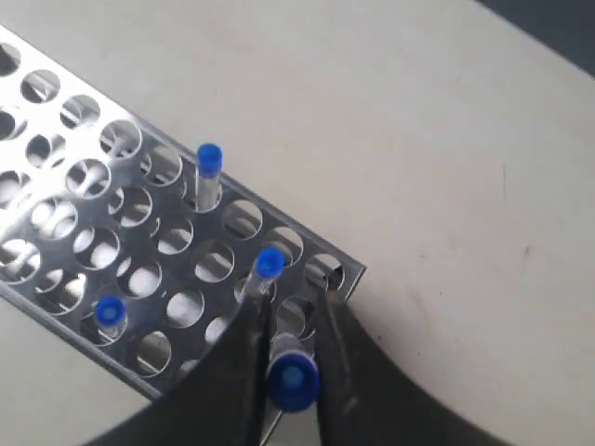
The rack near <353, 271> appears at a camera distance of 24.3 cm.
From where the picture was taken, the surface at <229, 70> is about 36.2 cm away.
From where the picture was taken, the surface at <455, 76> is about 39.1 cm away.
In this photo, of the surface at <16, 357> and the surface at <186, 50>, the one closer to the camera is the surface at <16, 357>.
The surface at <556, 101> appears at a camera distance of 39.9 cm.
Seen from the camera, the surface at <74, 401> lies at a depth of 28.6 cm.
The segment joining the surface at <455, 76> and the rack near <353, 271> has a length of 23.1 cm.
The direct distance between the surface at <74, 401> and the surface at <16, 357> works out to 4.7 cm.
